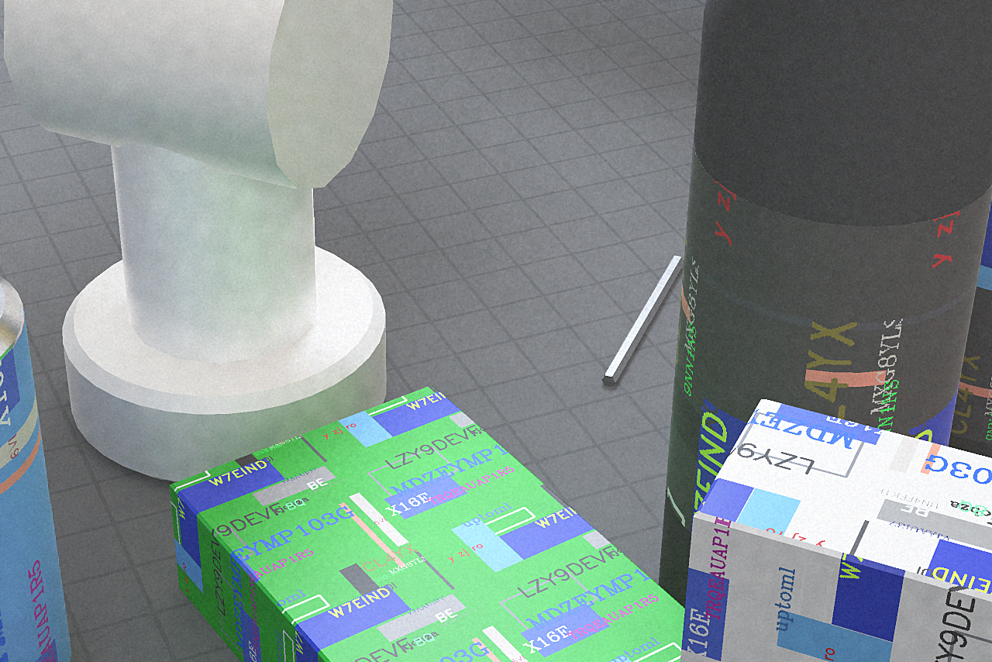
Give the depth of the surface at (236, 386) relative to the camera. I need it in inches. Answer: ~24.1 inches
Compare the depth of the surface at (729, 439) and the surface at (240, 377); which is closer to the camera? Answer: The surface at (729, 439)
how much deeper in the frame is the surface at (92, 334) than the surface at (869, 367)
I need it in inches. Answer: ~5.5 inches
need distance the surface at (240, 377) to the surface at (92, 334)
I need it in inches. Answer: ~2.2 inches
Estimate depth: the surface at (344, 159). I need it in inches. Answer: ~23.7 inches
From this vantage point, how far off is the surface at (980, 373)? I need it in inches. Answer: ~23.8 inches
